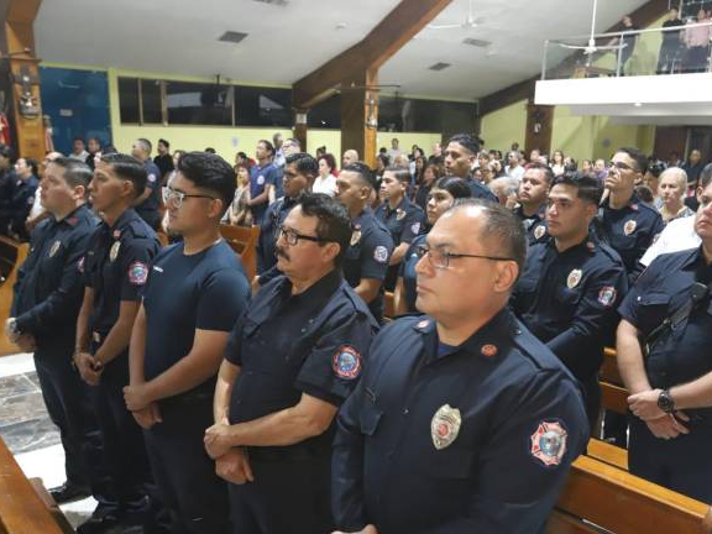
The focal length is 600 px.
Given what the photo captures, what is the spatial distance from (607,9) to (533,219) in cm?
1304

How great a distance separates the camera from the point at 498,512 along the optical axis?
3.78ft

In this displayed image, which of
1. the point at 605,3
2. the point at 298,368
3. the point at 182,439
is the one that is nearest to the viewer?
the point at 298,368

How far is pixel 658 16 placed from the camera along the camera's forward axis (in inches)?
558

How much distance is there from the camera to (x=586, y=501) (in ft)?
4.65

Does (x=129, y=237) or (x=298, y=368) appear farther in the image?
(x=129, y=237)

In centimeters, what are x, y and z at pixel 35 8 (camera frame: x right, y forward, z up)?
(-440, 826, 355)

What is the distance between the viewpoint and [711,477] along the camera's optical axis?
6.05 ft

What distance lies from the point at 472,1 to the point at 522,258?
37.8ft

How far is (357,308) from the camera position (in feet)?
5.53

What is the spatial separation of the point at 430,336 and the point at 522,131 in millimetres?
16531

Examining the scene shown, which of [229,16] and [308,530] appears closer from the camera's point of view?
[308,530]

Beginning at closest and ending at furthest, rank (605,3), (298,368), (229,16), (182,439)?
(298,368) < (182,439) < (229,16) < (605,3)

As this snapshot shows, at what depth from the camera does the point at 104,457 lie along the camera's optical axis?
2.49 m

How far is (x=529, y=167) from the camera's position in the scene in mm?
3272

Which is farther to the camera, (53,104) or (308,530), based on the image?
(53,104)

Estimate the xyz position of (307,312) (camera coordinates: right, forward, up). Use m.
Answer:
(-0.14, 1.70, -0.13)

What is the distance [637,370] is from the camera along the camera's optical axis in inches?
79.5

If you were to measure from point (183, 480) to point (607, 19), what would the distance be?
1551cm

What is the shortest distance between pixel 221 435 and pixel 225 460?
80mm

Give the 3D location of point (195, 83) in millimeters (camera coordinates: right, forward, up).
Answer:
(-3297, 12364, 3782)

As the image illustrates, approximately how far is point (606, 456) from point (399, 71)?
13135mm

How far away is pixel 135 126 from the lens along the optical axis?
11.6m
